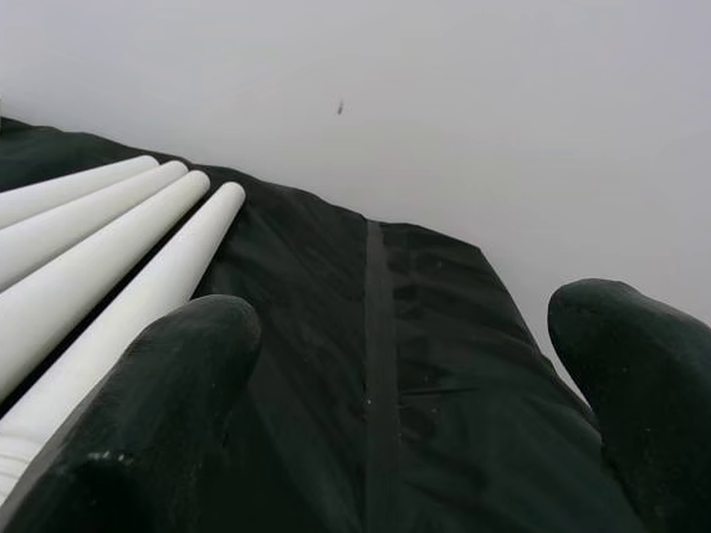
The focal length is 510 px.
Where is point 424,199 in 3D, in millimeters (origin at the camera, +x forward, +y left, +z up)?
(547, -74, 74)

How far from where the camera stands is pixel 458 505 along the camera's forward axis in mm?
214

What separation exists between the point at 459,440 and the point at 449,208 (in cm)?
33.8

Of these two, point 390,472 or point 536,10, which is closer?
point 390,472

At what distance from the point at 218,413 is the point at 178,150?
1.713 ft

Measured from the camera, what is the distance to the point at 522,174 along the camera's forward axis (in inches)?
20.65

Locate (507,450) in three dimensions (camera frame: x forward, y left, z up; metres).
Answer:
(0.244, -0.073, -0.089)

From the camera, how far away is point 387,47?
48.5 cm

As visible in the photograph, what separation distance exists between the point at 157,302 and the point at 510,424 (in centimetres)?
19.1

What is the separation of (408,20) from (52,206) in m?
0.345

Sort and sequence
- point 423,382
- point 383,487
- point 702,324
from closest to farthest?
point 702,324
point 383,487
point 423,382

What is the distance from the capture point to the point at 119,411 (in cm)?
6.0

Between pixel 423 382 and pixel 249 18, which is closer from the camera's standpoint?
pixel 423 382

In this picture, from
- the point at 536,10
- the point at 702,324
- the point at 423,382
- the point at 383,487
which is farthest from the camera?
the point at 536,10

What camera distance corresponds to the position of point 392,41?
0.482m

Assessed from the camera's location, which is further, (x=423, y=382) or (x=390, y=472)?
(x=423, y=382)

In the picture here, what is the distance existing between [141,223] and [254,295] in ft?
0.296

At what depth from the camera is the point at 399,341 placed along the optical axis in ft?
1.097

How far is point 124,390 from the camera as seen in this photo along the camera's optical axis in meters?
0.063

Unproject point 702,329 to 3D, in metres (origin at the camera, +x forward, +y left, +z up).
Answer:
(0.072, -0.050, -0.009)

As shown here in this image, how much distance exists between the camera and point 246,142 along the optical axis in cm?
53.7

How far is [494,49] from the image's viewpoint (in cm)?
47.6

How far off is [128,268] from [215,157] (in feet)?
0.884
